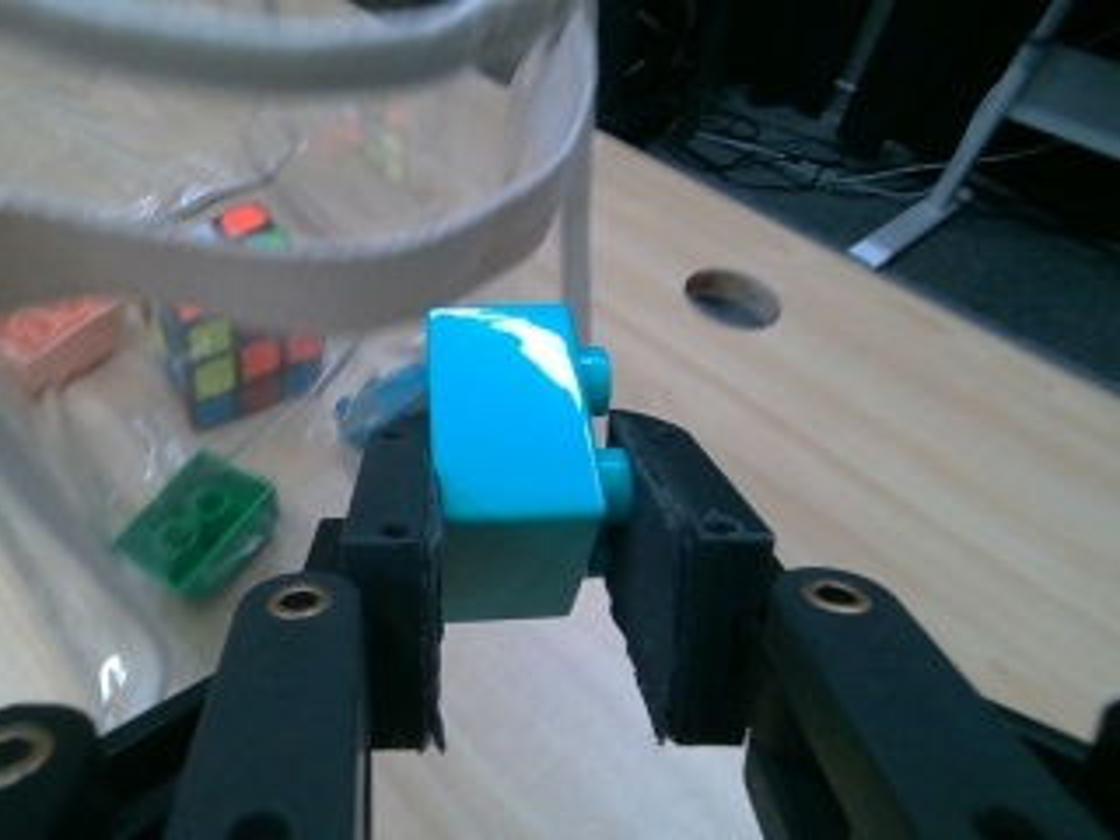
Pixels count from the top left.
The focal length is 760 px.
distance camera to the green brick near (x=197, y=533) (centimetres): 24.9
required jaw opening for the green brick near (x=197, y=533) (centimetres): 4.5
